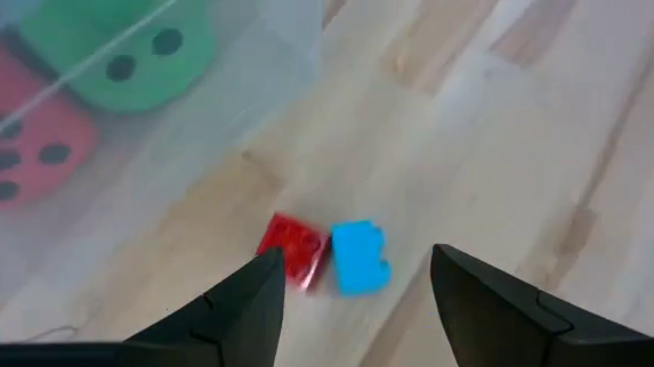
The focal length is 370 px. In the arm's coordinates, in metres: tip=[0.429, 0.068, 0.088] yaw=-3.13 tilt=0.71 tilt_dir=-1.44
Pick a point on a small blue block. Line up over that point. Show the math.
Small blue block: at (357, 259)
Going straight down, the gripper lands at: (367, 292)
Gap right in the image ≈ -0.004 m
Gap up in the image ≈ 0.015 m
Image right, in the arm's axes = (cos(yaw), sin(yaw)) = (cos(-3.13), sin(-3.13)) = (-1.000, -0.012)
Image up, in the arm's axes = (-sin(yaw), cos(yaw)) = (0.012, -1.000)
Move = gap right × image right + gap up × image up = -0.004 × (-1.000, -0.012) + 0.015 × (0.012, -1.000) = (0.004, -0.015) m
Target = tip + move = (0.429, 0.068) + (0.004, -0.015) = (0.433, 0.053) m
Distance to move = √(0.004² + (-0.015)²) = 0.016 m
Lined up to begin with (within 0.02 m)? 0.016 < 0.02, so yes
